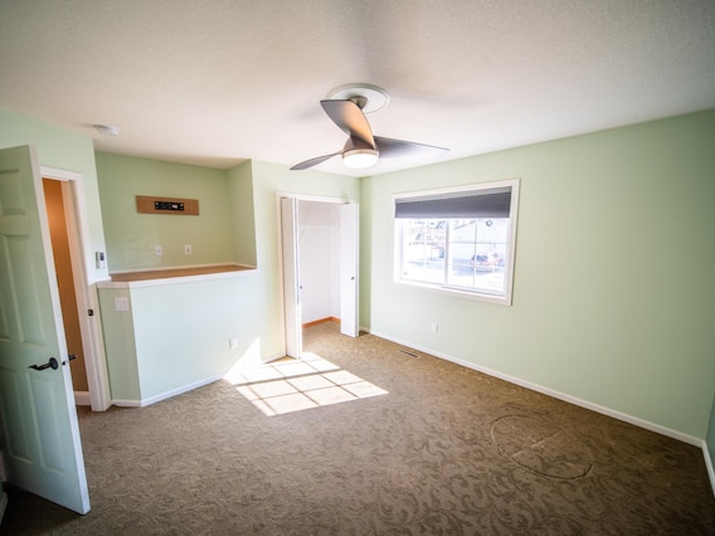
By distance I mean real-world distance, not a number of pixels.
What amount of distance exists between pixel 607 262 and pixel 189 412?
3866mm

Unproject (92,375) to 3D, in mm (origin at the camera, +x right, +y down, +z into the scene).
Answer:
(-2388, 968, 2523)

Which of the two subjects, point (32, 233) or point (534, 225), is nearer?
point (32, 233)

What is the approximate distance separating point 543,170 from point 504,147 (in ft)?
1.39

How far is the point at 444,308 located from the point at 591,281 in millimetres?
1460

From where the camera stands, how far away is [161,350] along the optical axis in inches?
107

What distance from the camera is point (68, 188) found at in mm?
2309

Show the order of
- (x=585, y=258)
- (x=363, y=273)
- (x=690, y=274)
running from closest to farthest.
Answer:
(x=690, y=274) < (x=585, y=258) < (x=363, y=273)

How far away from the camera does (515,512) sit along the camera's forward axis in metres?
1.67

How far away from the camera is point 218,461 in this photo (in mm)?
2020

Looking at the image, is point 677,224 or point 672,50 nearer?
point 672,50

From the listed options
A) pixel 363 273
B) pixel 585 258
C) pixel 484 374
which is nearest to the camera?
pixel 585 258

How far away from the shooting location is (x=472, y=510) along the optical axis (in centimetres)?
168

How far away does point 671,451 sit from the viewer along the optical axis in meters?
2.12

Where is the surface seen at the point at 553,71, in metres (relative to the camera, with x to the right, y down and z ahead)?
(0.98, -0.99, 1.45)

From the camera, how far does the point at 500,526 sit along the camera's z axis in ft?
5.22

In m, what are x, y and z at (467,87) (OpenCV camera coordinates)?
(0.62, -1.02, 1.62)

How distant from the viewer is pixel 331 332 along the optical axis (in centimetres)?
462

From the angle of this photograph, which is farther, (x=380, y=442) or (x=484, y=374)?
(x=484, y=374)

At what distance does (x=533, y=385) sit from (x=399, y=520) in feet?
6.68

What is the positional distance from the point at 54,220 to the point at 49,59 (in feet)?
5.96

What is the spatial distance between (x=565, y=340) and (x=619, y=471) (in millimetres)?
1029

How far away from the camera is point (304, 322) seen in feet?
16.3
